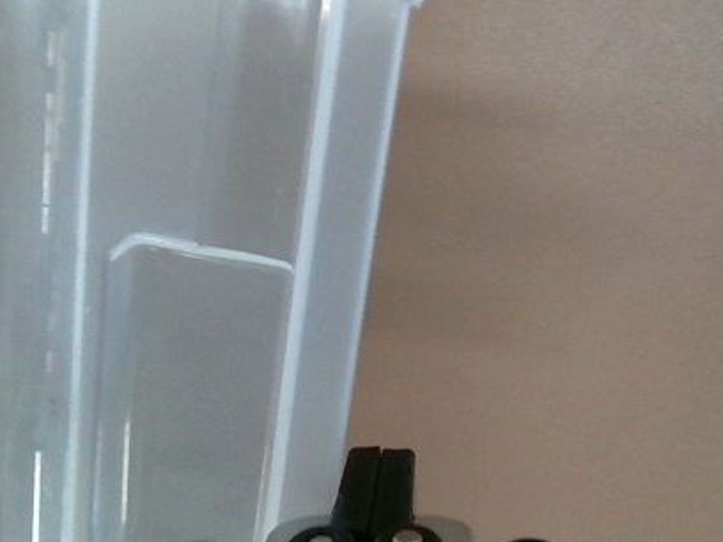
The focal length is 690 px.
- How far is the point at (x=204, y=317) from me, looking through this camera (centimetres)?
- I'd estimate 20.7 cm.
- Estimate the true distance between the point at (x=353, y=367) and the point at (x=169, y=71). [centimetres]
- That's roughly 12.7 cm.
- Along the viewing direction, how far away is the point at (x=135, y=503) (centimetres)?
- The camera is 21.2 cm from the point at (x=135, y=503).
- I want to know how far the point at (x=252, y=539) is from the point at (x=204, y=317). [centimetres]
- Somewhere around 6.8 cm.
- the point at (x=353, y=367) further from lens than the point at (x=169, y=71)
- No
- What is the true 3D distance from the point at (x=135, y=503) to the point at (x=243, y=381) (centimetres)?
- That's roughly 4.9 cm.
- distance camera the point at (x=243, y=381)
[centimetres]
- 20.6 cm or so.
